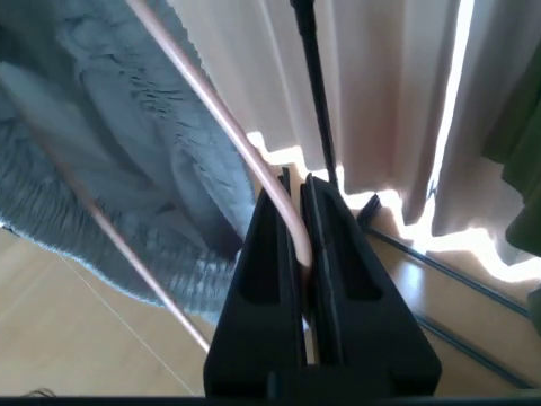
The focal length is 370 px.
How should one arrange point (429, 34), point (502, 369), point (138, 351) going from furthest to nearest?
point (138, 351) → point (502, 369) → point (429, 34)

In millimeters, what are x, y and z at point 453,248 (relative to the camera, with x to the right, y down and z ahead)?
(494, 123, 992)

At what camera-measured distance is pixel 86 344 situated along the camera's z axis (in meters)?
1.27

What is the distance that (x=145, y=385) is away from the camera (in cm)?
113.8

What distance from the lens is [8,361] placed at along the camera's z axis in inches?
51.68

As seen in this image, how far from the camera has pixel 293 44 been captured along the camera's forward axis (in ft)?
2.44

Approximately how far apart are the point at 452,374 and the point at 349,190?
21.09 inches

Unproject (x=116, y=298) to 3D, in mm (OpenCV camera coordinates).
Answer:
(-549, 340, 1316)

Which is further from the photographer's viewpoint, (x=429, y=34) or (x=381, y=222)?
(x=381, y=222)

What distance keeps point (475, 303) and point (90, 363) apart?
1.19 metres

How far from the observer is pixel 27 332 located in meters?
1.35

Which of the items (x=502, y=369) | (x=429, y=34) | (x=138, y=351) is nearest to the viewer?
(x=429, y=34)

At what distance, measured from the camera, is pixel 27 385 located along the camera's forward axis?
1.24 m

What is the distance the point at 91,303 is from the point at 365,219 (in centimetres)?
101.9

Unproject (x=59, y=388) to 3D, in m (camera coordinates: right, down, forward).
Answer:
(-0.692, 0.608, 1.200)

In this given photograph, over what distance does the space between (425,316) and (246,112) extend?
0.72 meters

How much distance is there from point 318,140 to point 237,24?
0.37 metres

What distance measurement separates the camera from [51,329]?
1.33 m

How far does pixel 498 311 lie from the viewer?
899 mm

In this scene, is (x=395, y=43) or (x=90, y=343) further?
(x=90, y=343)

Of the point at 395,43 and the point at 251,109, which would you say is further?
the point at 251,109

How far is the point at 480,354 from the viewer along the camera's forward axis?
86.7cm

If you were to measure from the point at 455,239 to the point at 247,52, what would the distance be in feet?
2.39
